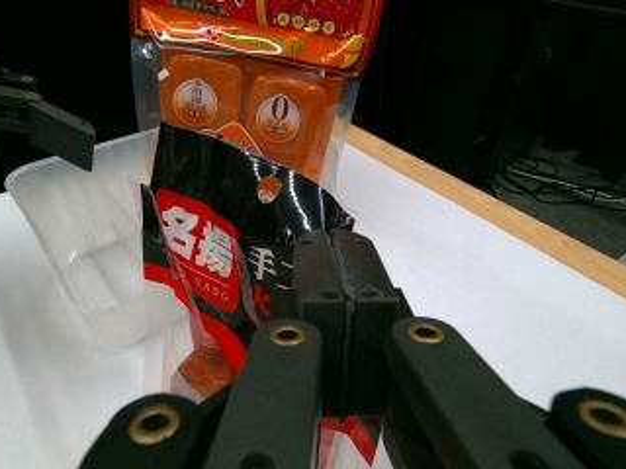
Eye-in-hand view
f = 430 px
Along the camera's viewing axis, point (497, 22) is 1.36 m out.
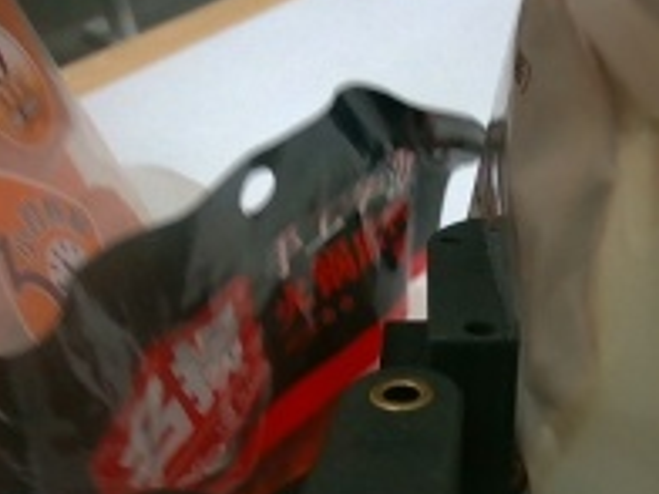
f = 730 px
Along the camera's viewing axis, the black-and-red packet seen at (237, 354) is 0.14 m out.
